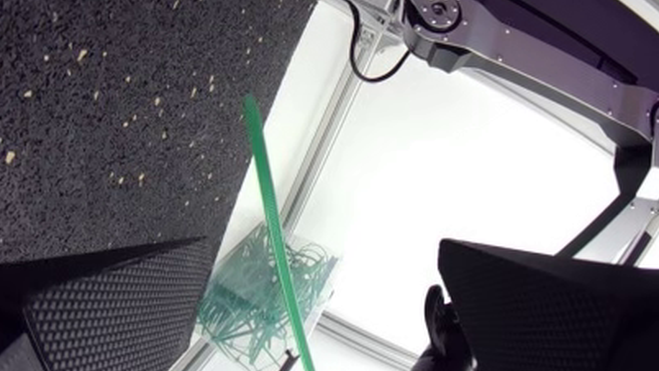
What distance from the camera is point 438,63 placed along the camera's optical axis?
32.3 cm

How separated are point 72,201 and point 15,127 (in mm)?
69

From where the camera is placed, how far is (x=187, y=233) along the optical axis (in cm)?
36.2

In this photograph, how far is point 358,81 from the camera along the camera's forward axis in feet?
2.356

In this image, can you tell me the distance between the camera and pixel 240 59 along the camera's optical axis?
0.926 ft

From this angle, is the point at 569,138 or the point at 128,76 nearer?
the point at 128,76

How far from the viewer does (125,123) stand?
0.192m

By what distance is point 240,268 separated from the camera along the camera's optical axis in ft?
1.868

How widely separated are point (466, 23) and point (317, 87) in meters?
0.346

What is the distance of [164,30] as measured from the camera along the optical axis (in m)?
0.180

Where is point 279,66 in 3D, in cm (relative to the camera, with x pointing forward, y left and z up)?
(36.7, 5.2, 12.2)

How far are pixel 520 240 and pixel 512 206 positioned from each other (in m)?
0.089

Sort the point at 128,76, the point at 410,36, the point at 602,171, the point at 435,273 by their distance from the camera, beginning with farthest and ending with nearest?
1. the point at 435,273
2. the point at 602,171
3. the point at 410,36
4. the point at 128,76

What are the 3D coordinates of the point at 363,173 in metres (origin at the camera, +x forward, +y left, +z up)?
(0.817, -0.074, 0.027)

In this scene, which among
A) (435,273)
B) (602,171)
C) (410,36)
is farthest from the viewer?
(435,273)

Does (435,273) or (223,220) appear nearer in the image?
(223,220)

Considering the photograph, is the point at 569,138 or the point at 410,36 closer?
the point at 410,36

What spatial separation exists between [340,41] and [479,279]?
55.8 centimetres

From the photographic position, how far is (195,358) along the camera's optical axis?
2.177 feet

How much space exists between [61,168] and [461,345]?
330mm

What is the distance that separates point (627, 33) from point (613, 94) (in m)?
2.891

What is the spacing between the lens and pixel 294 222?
2.835 feet

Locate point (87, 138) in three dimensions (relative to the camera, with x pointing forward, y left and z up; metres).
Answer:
(0.167, 0.128, 0.022)
